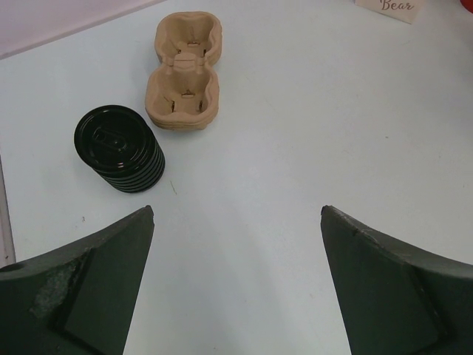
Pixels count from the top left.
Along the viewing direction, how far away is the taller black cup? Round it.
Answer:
The taller black cup sits about 37 centimetres away.
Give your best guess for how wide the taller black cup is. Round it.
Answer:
About 9 centimetres across.
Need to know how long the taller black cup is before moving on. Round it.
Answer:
Around 13 centimetres, longest side.
